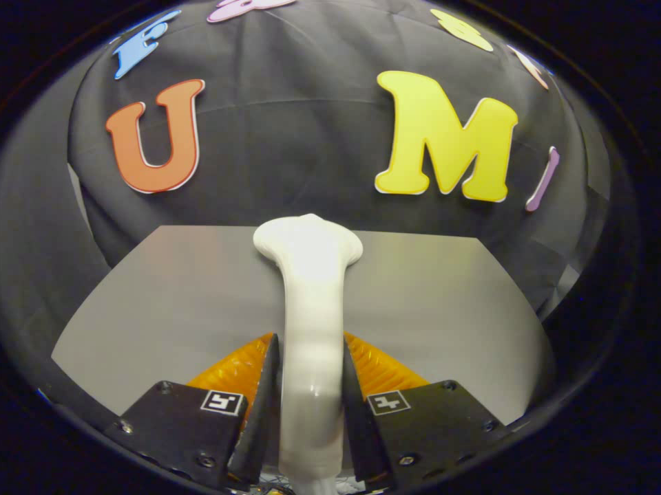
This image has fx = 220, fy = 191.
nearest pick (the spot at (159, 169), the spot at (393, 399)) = spot at (393, 399)
